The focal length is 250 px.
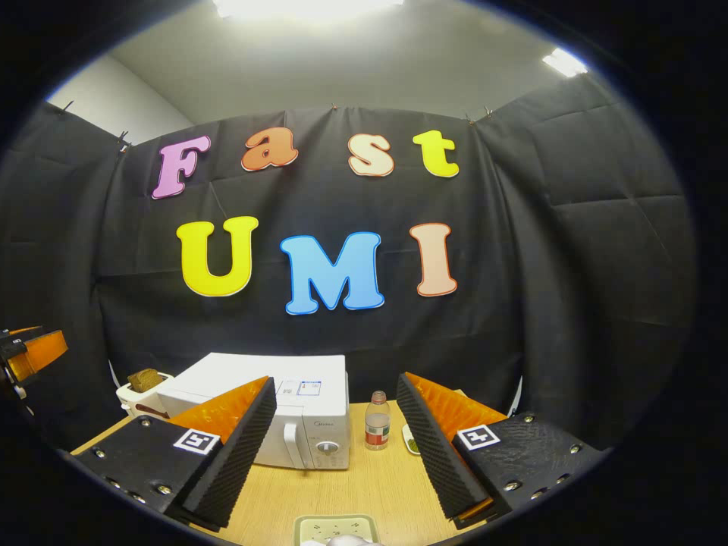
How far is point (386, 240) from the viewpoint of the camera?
2.812ft

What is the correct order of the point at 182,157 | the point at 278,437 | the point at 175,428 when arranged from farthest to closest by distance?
the point at 182,157, the point at 278,437, the point at 175,428

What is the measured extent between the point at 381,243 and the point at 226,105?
2138 millimetres

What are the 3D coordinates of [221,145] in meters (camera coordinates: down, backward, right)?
(-0.620, -0.753, -0.573)

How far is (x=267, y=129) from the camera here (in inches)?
31.30

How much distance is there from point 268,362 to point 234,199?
0.653 metres

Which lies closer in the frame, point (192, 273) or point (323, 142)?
point (192, 273)

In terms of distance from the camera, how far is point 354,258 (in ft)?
2.744

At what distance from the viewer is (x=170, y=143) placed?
0.690 metres

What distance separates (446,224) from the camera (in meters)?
0.894

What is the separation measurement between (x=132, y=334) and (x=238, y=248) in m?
0.611

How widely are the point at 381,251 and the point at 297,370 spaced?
20.82 inches

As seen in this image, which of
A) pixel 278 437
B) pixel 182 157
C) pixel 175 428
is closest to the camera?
pixel 175 428

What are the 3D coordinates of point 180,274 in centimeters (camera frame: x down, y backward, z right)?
(0.4, -71.2, -67.1)

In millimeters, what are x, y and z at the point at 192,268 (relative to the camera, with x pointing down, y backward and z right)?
(-24, -722, -618)

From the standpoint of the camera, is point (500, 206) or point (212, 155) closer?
point (212, 155)

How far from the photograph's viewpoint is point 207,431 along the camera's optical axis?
0.064 metres

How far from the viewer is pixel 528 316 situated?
74.7 cm

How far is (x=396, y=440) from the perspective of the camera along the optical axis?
0.496m

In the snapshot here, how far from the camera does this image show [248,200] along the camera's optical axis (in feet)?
2.544

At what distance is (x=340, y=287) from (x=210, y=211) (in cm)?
58.7

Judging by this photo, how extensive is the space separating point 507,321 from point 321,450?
0.898 m

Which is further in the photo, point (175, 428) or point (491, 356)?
point (491, 356)
